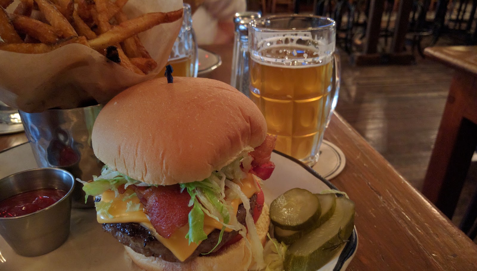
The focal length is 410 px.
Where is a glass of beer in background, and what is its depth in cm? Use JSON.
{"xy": [294, 79], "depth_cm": 37.0}
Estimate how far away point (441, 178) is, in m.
0.543
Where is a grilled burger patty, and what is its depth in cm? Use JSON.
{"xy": [159, 250], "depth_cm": 27.1}
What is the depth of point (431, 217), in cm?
31.7
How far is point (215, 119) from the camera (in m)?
0.263
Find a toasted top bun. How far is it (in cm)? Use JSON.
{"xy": [176, 130], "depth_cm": 25.3}
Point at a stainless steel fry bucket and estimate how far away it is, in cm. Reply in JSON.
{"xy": [65, 144], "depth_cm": 31.4}
